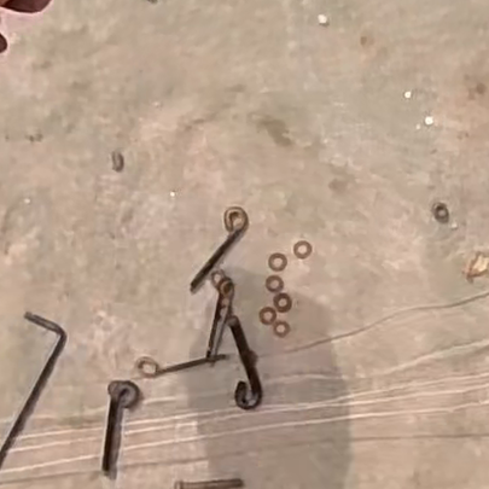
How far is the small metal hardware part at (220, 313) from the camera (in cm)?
53.9
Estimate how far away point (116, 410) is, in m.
0.535
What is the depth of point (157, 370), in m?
0.537
